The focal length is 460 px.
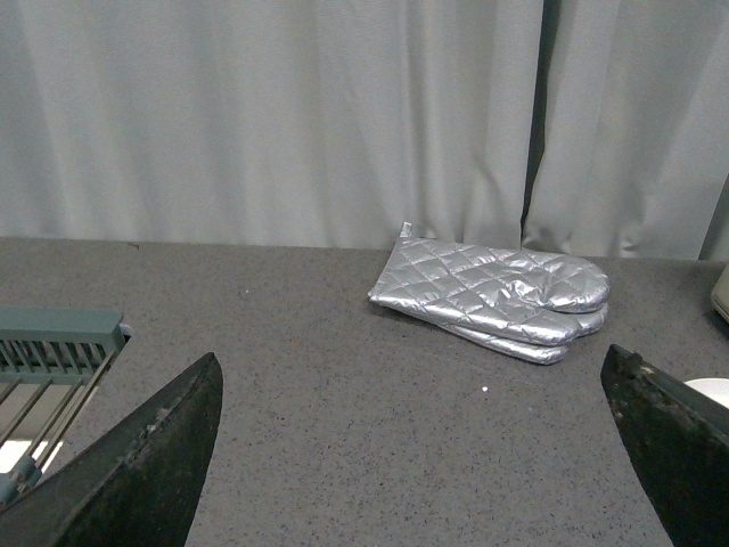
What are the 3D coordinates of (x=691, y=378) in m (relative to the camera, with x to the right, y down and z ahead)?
(0.341, 0.102, 0.468)

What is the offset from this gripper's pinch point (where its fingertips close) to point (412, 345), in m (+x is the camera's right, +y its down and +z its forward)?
(0.042, 0.052, 0.389)

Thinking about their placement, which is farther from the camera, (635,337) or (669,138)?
(669,138)

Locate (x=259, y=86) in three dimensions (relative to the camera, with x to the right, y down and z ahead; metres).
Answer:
(-0.125, -0.232, 0.541)

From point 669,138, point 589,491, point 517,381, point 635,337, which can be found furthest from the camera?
point 669,138

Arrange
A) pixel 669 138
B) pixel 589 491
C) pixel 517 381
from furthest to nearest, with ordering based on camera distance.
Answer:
pixel 669 138
pixel 517 381
pixel 589 491

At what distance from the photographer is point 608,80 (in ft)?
1.773

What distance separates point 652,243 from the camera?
2.130ft

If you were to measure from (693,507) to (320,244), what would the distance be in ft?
1.956

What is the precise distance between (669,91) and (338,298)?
47.1 centimetres

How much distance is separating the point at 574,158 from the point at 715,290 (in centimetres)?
23.2

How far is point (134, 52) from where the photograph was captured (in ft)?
1.723

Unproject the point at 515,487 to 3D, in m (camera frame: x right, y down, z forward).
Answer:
(0.120, 0.164, 0.357)

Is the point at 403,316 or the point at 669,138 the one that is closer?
the point at 403,316

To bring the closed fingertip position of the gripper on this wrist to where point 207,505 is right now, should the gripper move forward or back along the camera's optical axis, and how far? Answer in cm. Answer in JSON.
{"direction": "forward", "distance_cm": 23.6}

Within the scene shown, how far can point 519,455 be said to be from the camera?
1.253 ft

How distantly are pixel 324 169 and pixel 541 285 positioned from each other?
30.7 cm

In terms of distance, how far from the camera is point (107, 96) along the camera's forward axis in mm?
552

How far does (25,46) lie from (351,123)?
38.8cm

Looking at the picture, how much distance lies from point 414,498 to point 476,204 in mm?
396

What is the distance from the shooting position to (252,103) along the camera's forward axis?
0.552m

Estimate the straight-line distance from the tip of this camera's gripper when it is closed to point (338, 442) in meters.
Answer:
0.310

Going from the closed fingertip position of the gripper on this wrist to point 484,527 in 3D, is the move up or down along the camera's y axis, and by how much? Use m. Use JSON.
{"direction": "down", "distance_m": 0.162}

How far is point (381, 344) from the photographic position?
490mm

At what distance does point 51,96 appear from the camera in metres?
0.555

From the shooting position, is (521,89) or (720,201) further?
(720,201)

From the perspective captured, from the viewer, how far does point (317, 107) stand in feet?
1.811
